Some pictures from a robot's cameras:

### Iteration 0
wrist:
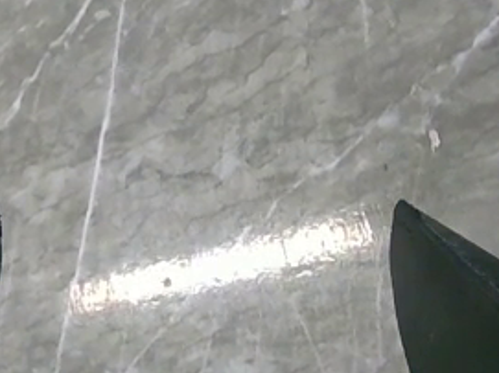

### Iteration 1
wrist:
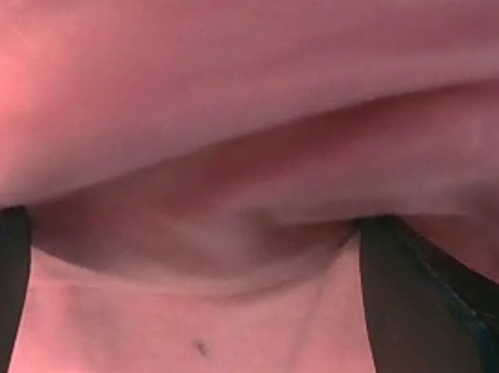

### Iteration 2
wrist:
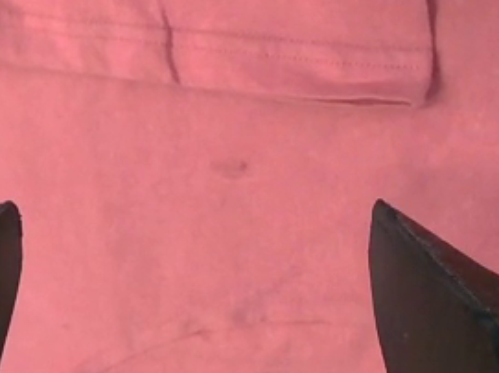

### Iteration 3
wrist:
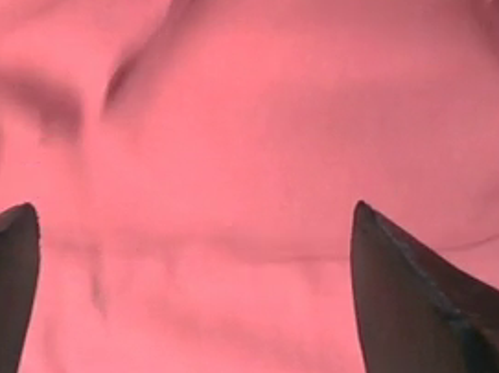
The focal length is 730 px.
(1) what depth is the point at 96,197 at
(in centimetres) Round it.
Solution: 26 centimetres
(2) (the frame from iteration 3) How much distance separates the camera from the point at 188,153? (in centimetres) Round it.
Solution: 25 centimetres
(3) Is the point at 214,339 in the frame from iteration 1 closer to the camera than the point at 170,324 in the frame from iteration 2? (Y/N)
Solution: Y
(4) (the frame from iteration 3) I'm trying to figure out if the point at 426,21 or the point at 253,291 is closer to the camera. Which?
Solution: the point at 426,21
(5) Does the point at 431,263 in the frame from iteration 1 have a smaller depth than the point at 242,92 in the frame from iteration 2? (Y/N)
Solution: Y
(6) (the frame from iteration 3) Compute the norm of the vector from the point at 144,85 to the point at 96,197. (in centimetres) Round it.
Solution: 5 centimetres
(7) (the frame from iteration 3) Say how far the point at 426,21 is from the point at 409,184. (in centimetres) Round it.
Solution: 6 centimetres
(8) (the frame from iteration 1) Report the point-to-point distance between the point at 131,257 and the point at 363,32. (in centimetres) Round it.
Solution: 6 centimetres
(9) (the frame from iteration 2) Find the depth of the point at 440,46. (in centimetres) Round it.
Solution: 23 centimetres
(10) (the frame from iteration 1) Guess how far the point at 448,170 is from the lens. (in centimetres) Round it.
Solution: 13 centimetres
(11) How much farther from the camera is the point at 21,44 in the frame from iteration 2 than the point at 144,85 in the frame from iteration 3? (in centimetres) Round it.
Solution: 6 centimetres
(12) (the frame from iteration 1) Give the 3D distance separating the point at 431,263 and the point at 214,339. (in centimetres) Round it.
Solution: 7 centimetres
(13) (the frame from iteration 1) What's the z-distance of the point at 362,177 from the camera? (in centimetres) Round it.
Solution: 13 centimetres
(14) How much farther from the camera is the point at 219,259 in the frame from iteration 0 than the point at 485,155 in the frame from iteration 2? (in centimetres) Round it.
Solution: 8 centimetres
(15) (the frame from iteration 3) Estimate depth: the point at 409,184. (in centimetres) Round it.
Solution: 25 centimetres
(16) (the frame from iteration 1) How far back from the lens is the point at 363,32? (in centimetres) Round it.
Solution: 13 centimetres
